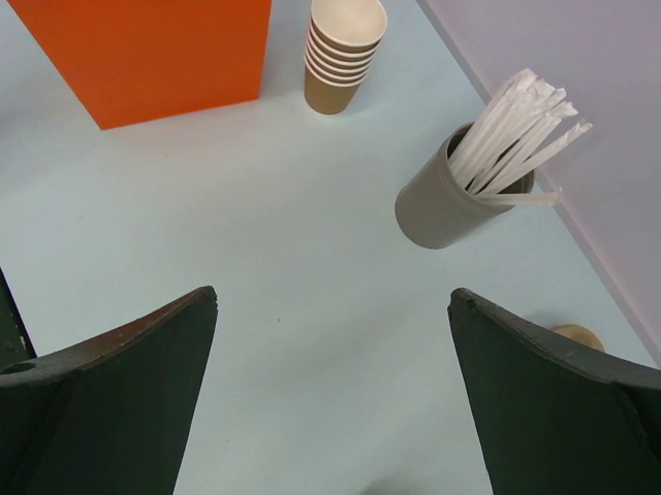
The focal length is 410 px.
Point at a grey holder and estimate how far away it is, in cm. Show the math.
Position in the image: (437, 213)
Opposite edges: (427, 162), (469, 232)
Apparent size = √((469 − 427)² + (232 − 162)²) = 82 px
True size ≈ 10.0 cm
Depth = focal length × true size ÷ apparent size = 410 × 10.0 ÷ 82 = 50.0 cm
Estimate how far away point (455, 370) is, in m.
0.518
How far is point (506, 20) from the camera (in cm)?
59.2
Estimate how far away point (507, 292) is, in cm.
56.6
